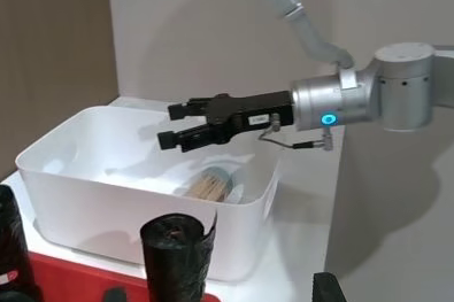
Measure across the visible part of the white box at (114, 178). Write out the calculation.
Real size ≈ 29.9 cm
Endpoints: (16, 159), (268, 210)
Size in pixels = √((268 - 16)² + (210 - 159)²) = 257 px
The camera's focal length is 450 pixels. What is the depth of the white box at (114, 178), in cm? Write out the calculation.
Distance = focal length · real size / size in pixels = 450 · 29.9 / 257 = 52.4 cm
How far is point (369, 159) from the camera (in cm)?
91.0
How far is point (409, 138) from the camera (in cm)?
86.8
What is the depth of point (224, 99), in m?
0.525
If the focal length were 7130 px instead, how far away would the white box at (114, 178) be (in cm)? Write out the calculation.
Distance = focal length · real size / size in pixels = 7130 · 29.9 / 257 = 829.5 cm
